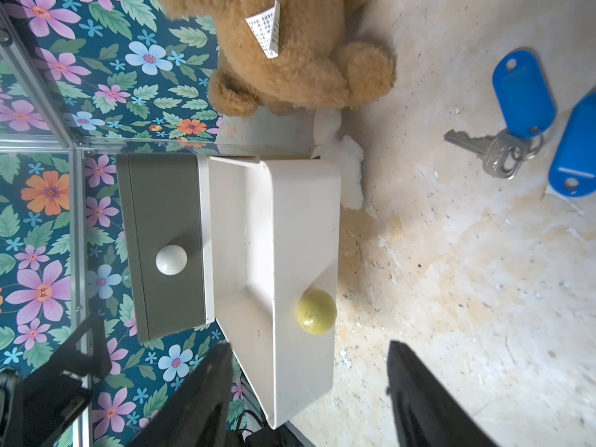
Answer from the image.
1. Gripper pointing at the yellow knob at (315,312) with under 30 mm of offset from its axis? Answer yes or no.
no
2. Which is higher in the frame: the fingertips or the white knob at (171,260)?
The white knob at (171,260) is higher in the frame.
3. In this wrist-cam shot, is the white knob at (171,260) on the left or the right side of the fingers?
From what I can see, left.
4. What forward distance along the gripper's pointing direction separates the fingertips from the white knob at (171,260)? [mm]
153 mm in the pointing direction.
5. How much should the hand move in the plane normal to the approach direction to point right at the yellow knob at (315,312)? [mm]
Move 8 mm right and 51 mm down.
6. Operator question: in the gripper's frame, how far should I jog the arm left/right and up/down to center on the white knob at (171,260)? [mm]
Go 137 mm left and 75 mm down.
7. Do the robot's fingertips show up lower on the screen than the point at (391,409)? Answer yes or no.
No.
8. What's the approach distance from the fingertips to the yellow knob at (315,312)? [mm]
Estimated 68 mm.
